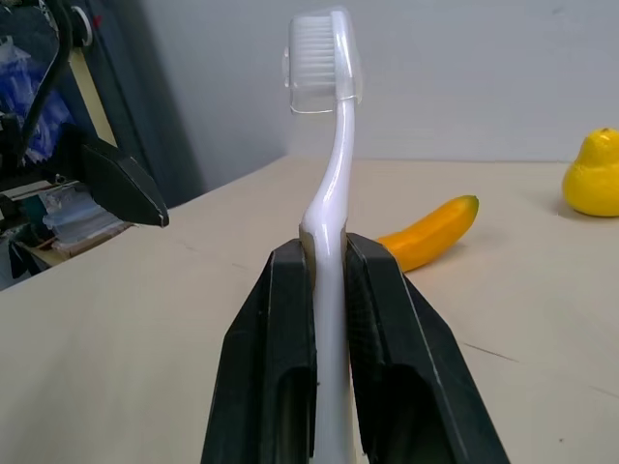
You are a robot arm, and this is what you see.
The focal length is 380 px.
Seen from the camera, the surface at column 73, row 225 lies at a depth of 38 inches.
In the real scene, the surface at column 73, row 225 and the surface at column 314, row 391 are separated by 42 inches, point to point.
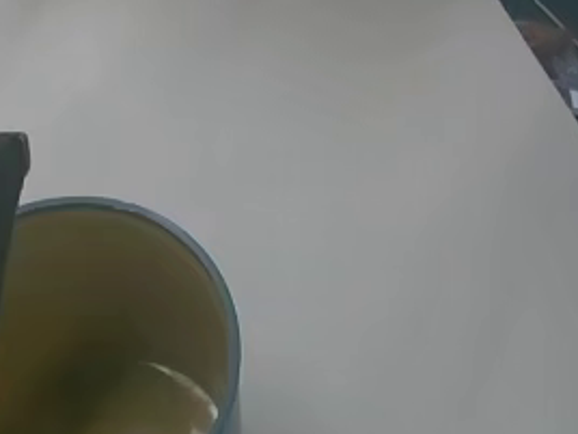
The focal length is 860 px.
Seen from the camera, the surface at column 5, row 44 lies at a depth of 15 inches.
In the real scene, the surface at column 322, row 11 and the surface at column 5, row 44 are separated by 6 inches, point to point.
